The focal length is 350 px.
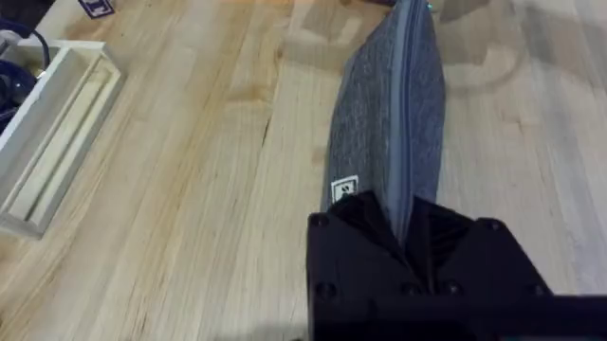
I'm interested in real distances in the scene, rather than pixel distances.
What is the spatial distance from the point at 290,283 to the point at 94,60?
0.282 m

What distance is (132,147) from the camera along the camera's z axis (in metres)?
0.314

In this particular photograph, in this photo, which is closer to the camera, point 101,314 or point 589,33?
point 101,314

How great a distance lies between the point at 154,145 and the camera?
12.31 inches

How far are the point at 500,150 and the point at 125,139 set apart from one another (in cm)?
32.3

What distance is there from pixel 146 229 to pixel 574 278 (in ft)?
0.995

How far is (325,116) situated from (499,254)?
0.211 metres

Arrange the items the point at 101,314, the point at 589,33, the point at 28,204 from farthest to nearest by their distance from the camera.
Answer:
the point at 589,33 → the point at 28,204 → the point at 101,314

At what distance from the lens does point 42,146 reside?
30.0cm

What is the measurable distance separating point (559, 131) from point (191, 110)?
31.6 centimetres

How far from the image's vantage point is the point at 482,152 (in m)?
0.274

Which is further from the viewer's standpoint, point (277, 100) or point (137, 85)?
point (137, 85)

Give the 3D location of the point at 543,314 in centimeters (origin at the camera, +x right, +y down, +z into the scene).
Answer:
(6.3, 3.6, 8.9)

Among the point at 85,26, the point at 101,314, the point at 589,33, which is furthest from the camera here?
the point at 85,26

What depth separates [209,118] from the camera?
320 millimetres

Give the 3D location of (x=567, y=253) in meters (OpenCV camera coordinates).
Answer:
(0.179, 0.053, 0.231)

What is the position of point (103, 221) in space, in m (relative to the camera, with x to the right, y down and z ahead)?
(-0.160, 0.038, 0.280)

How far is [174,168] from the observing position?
29.8 cm

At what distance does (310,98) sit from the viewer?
0.319 m

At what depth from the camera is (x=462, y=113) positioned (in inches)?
11.56

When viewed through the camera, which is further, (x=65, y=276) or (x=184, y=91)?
(x=184, y=91)

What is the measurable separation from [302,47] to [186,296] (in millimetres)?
255

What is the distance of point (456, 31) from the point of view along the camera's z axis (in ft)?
1.117
